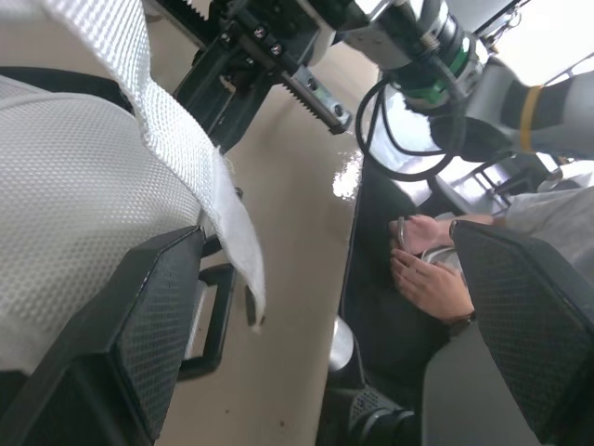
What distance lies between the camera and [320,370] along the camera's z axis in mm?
183

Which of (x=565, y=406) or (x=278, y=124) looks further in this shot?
(x=278, y=124)

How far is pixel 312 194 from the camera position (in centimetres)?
26.1

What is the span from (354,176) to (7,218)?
263mm

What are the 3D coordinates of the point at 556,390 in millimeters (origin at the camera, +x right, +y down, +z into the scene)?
(44, 29, 62)

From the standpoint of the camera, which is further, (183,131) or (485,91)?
(485,91)

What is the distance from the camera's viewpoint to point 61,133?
0.10m

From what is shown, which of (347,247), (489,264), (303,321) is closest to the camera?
(489,264)

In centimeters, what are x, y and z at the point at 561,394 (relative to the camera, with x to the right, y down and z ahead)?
(4.4, 2.9, 6.1)

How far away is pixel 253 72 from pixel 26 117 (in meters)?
0.10

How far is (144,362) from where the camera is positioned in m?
0.06

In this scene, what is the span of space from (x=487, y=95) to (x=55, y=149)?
0.31 m

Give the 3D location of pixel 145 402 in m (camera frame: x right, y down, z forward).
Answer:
(-0.027, 0.032, 0.064)

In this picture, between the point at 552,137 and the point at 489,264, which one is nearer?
the point at 489,264

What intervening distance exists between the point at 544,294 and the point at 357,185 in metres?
0.25

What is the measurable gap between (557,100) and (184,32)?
27.4 centimetres

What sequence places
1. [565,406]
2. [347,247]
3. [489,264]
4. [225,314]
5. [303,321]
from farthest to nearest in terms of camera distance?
1. [347,247]
2. [303,321]
3. [225,314]
4. [489,264]
5. [565,406]

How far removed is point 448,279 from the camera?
61.2 cm

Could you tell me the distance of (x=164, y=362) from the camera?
2.85 inches

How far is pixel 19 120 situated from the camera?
3.64 inches

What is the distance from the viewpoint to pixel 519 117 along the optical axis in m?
0.30

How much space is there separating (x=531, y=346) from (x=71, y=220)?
101mm

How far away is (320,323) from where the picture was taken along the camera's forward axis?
201 mm
